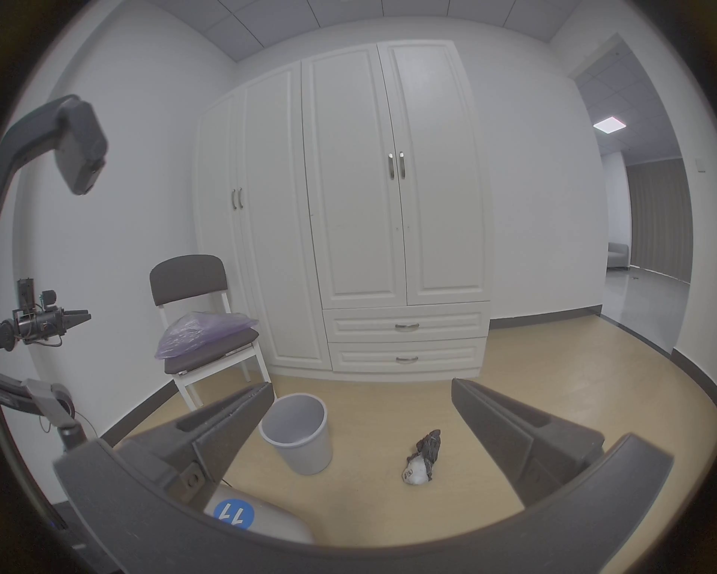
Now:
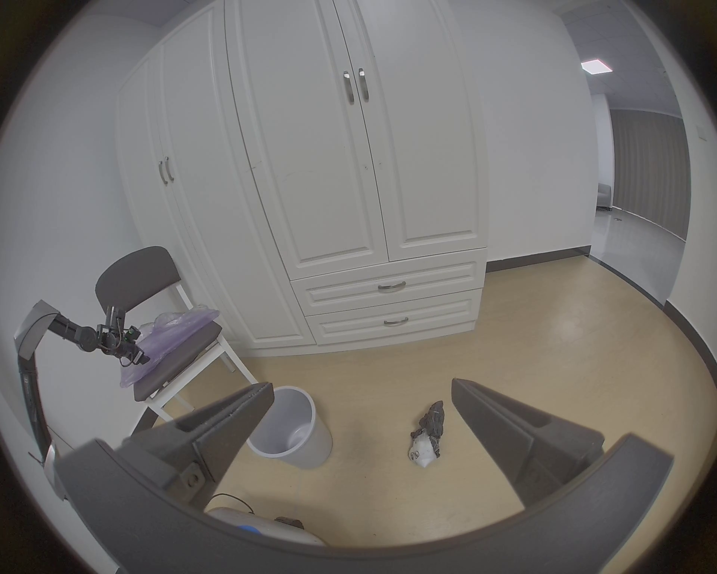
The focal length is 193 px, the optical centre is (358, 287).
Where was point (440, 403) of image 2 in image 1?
[438, 431]
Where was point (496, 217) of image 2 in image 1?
[508, 277]
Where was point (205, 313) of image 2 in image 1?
[244, 321]
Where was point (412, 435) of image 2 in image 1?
[408, 459]
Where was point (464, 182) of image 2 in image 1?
[473, 246]
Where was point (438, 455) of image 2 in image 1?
[430, 478]
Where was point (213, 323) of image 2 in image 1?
[250, 329]
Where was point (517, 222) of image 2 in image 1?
[528, 282]
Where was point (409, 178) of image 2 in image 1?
[429, 239]
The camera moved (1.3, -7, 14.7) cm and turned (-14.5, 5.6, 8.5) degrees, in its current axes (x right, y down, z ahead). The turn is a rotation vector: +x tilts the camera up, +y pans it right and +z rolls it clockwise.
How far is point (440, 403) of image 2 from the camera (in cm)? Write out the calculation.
Match in image 1: (438, 431)
Lens distortion: too large to triangulate
Depth ≈ 55.2 cm
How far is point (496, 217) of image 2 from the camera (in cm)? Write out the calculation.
Match in image 1: (508, 277)
Lens distortion: too large to triangulate
Depth ≈ 113.3 cm
